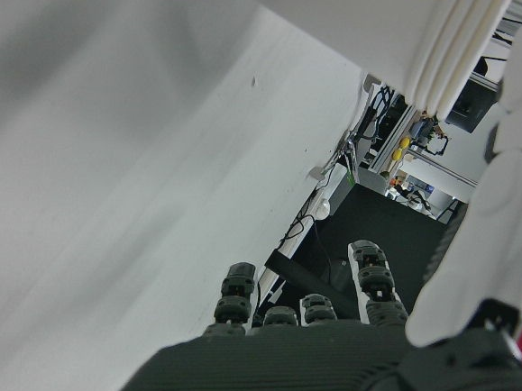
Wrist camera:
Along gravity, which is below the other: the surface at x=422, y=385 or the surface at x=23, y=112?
The surface at x=23, y=112 is lower.

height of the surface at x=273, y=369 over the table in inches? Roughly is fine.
Its height is 5 inches.

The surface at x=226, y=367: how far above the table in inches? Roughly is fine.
Its height is 4 inches.

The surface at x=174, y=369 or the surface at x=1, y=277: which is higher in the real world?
It's the surface at x=174, y=369.

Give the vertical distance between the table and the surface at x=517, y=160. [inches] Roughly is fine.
Its height is 6 inches.

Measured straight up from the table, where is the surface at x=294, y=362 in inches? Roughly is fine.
Its height is 5 inches.

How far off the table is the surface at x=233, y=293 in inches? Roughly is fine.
Its height is 3 inches.

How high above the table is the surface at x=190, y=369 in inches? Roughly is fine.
Its height is 4 inches.

